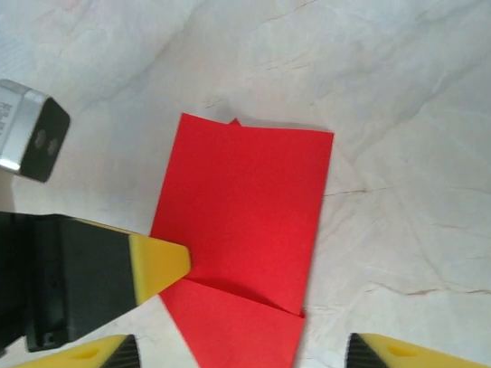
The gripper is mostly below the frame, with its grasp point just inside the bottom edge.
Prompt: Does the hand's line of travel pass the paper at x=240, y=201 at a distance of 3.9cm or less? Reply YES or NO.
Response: YES

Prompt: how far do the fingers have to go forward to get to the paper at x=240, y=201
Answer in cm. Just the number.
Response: 13.5

